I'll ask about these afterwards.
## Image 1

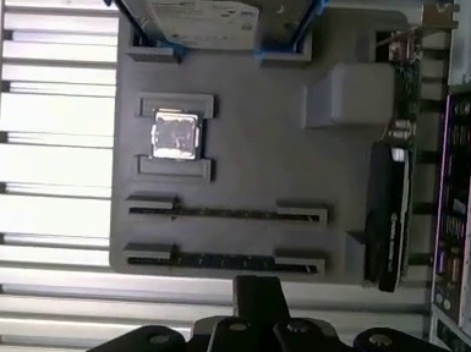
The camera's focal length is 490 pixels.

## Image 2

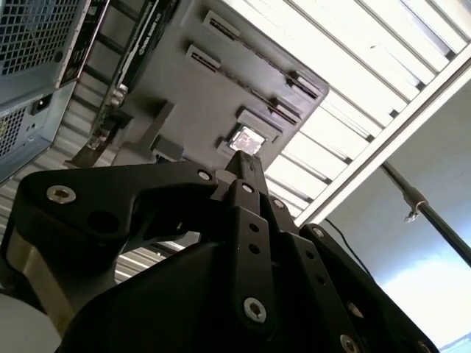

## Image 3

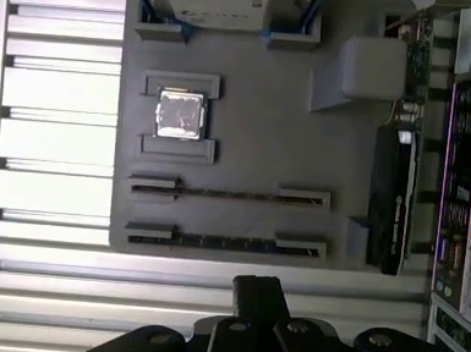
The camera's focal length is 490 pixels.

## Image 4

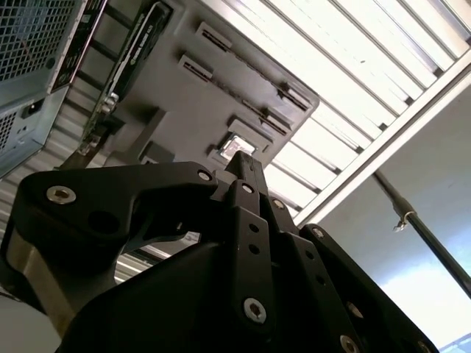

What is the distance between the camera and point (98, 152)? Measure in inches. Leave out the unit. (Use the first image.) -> 14.5
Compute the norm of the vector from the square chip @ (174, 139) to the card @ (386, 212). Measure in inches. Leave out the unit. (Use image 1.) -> 6.0
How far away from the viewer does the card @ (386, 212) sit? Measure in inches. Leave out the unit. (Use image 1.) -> 11.7
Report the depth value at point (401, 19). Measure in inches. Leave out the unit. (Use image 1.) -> 14.1
